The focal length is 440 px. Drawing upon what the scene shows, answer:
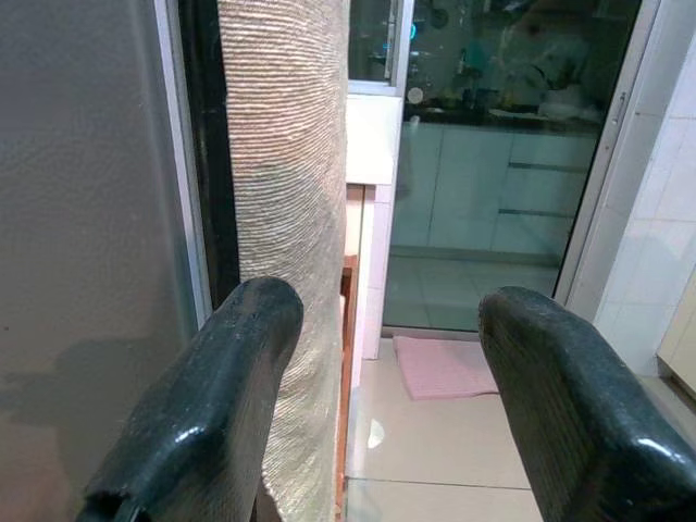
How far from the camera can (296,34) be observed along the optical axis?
136mm

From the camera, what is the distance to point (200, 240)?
15.1cm

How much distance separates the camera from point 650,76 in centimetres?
108.6

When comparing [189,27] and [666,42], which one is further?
[666,42]

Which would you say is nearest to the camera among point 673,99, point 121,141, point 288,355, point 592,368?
point 592,368

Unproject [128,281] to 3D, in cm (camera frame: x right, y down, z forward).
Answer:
(-8.0, 0.7, 15.9)

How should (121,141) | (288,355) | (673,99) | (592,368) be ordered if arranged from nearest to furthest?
(592,368), (288,355), (121,141), (673,99)

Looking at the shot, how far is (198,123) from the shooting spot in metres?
0.13

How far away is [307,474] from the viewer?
219 mm

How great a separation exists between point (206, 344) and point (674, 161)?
1333mm

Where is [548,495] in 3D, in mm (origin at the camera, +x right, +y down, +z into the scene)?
(31, 37, 70)

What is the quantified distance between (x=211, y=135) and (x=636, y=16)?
1.39m

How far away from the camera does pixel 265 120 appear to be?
13.7 centimetres

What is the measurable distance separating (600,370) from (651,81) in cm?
132.3

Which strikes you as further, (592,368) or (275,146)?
(275,146)

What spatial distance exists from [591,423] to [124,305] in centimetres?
15.7

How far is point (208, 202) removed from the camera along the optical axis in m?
0.14

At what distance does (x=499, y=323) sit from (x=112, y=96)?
12.1 cm

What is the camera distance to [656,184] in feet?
3.65

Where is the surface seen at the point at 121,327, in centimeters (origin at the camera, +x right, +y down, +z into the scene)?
(-8.8, 2.6, 17.0)

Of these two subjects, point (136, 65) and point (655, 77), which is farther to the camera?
point (655, 77)

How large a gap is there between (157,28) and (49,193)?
0.07 metres

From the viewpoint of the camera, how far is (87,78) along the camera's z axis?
125 millimetres
